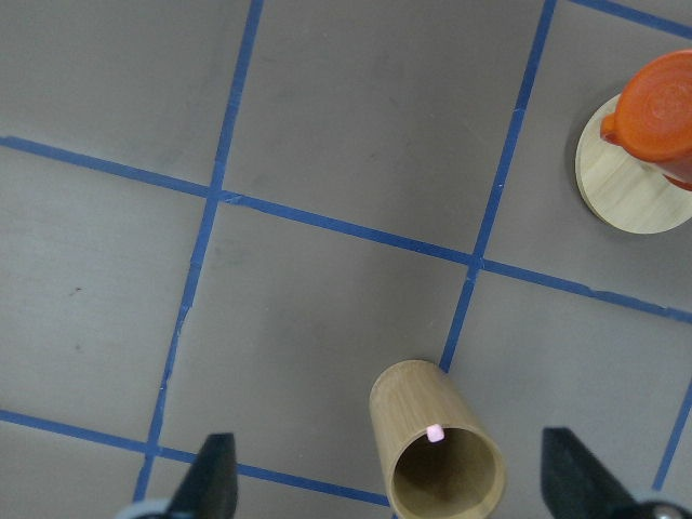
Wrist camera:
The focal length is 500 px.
What's the distance from my viewpoint to the point at column 646, row 281? (in inches) Leave out the unit.
18.2
Depth of the point at column 285, row 475 from the viewer? (in inches) Leave out the unit.
18.4
Estimate how far from the lens the point at column 97, row 495 is. (in inches) Leave out the unit.
18.1
Range to the point at column 542, row 417? (in inches) Leave out the unit.
18.6
What's the as-the-crow-flies distance from the point at column 137, row 145 to the point at column 97, row 495? (in inches) Leave out the unit.
12.7
How much distance separates the camera from the point at column 143, row 121? (in inches) Leave out the unit.
16.6
How far is the point at column 137, row 145 from where the picture was taken? (in inches) Leave out the unit.
16.6
How long would a straight line from the point at column 54, row 36 to the point at column 542, row 417 be? (in inches) Leave out the unit.
21.4
